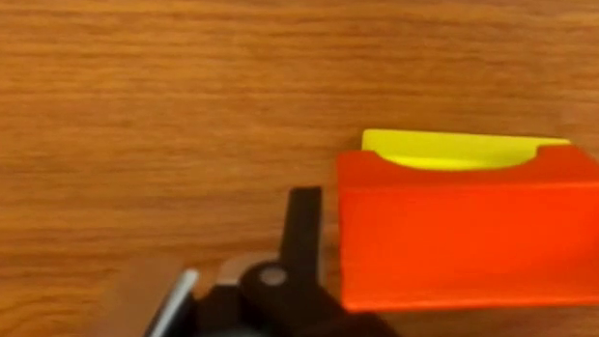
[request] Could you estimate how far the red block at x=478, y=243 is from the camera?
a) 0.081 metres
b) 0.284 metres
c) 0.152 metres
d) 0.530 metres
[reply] c)
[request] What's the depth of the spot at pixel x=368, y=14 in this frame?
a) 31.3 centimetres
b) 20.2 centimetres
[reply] b)
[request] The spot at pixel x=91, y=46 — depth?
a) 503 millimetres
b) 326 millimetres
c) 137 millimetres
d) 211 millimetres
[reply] d)
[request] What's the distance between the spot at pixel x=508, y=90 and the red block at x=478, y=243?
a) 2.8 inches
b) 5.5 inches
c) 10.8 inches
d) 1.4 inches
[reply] a)
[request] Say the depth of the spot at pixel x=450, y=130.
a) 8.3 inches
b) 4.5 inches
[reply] a)
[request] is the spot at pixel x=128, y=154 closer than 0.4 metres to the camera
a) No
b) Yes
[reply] b)
